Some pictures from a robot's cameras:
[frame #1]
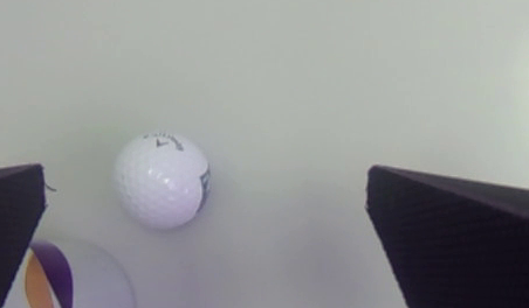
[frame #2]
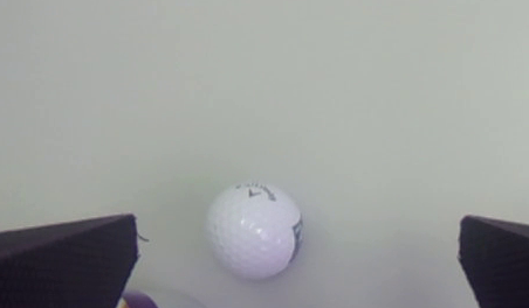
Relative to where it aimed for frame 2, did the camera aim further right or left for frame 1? right
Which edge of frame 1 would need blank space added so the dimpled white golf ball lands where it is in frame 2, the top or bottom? top
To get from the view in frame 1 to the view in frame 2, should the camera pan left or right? left
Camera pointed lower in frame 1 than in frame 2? yes
